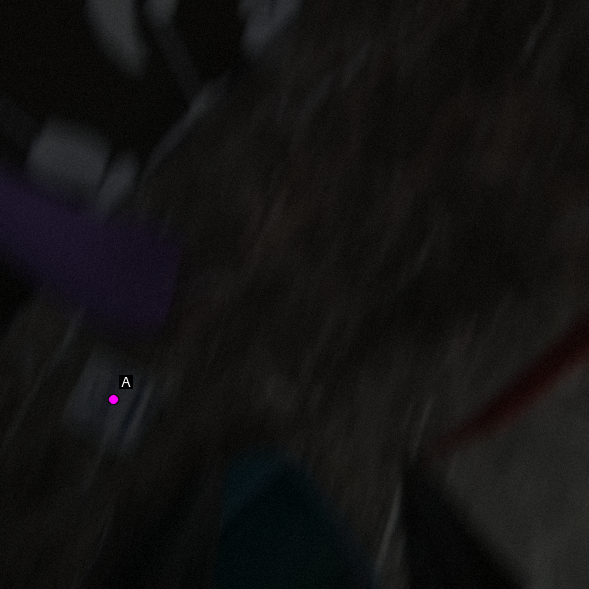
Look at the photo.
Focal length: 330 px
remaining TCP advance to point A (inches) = 8
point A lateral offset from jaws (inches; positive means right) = -8
